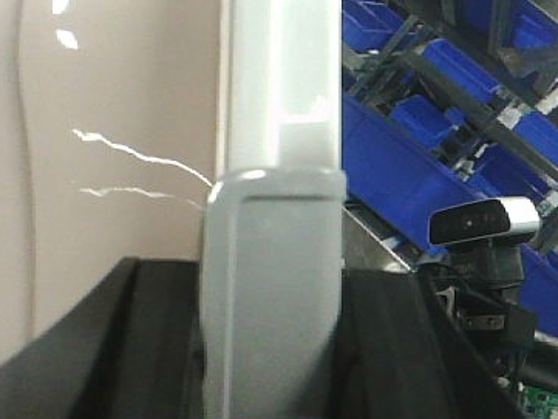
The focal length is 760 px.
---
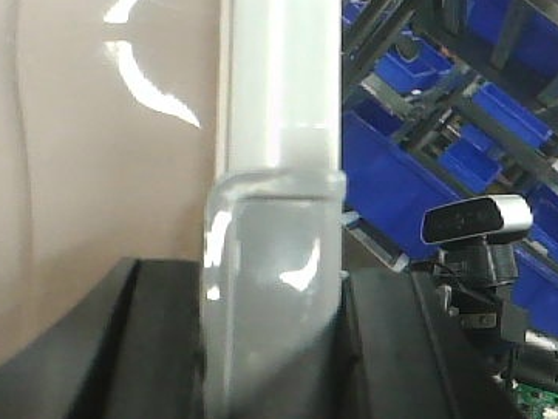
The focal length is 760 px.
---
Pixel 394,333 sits 9.4 centimetres from the camera.
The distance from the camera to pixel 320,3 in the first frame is 10.5 centimetres.
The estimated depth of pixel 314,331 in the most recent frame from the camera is 9.7 centimetres.
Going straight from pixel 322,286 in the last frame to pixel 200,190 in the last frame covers 3.8 centimetres.
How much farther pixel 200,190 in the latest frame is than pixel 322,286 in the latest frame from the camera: 3.0 centimetres.
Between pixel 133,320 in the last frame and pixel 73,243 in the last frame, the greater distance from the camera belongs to pixel 73,243 in the last frame.
